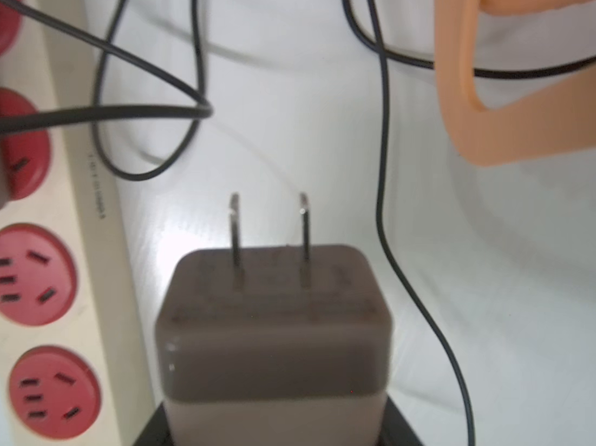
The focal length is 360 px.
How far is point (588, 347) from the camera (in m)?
0.158
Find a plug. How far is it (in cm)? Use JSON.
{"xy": [275, 322], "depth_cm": 6.1}
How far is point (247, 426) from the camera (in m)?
0.066
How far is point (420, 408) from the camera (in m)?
0.166
